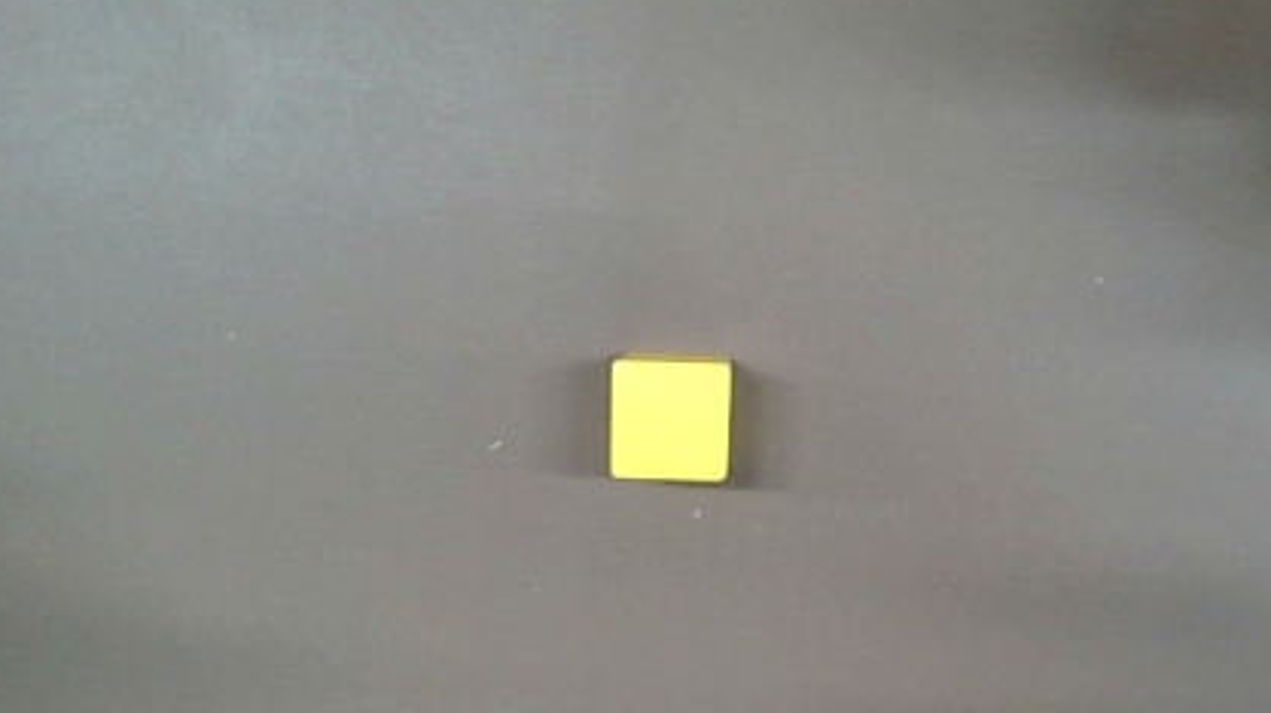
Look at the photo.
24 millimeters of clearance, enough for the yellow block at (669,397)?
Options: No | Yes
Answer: No
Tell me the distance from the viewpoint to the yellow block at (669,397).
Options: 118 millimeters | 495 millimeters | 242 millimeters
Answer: 495 millimeters
